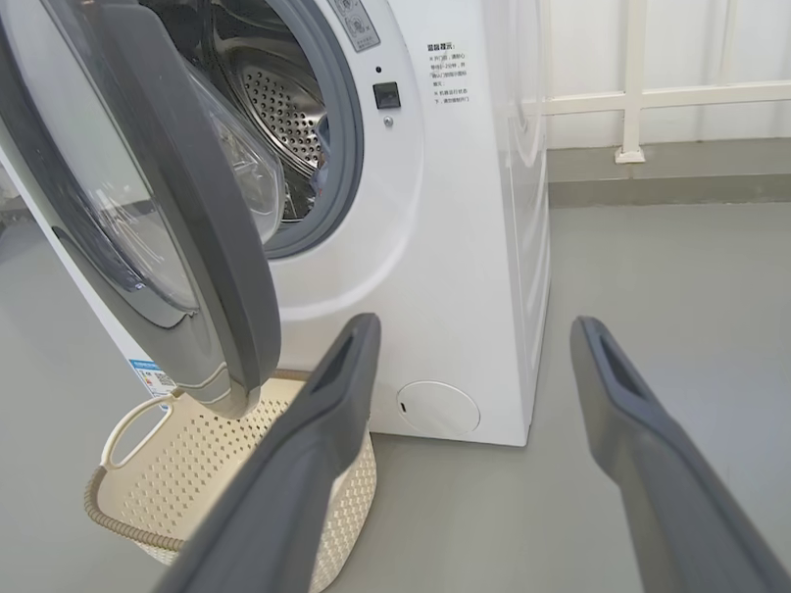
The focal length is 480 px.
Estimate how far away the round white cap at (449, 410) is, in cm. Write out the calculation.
Physical size: about 10.0 cm
Edges: (398, 403), (480, 415)
Size in pixels = sqrt((480 - 398)^2 + (415 - 403)^2) = 83 px
Distance = focal length * physical size / size in pixels = 480 * 10.0 / 83 = 57.8 cm
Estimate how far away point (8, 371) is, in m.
0.91
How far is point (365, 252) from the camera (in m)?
0.50
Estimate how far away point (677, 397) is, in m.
0.65
